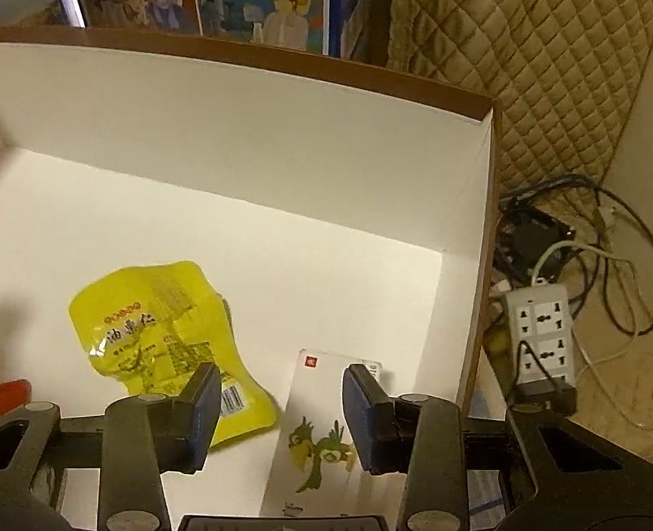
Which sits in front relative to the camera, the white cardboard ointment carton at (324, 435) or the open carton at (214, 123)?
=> white cardboard ointment carton
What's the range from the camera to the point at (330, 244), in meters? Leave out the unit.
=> 0.300
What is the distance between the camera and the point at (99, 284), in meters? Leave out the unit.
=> 0.249
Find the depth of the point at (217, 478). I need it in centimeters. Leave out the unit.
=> 22.5
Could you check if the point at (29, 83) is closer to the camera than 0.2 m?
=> Nope.
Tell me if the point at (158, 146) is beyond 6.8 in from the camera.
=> Yep.
